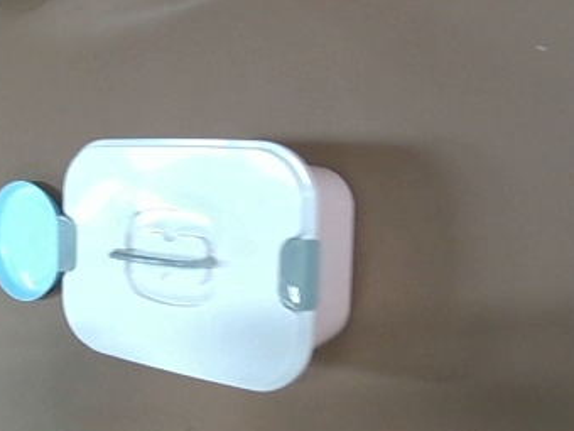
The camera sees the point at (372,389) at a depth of 0.725 m.
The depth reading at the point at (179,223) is 0.663 m.
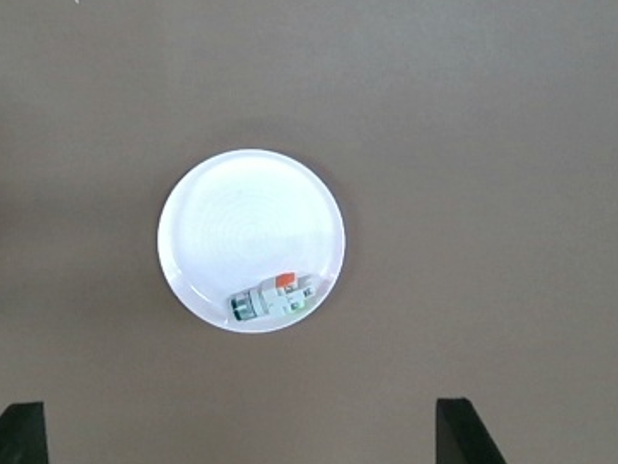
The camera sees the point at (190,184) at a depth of 0.649 m.
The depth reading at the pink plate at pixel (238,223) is 0.666 m.
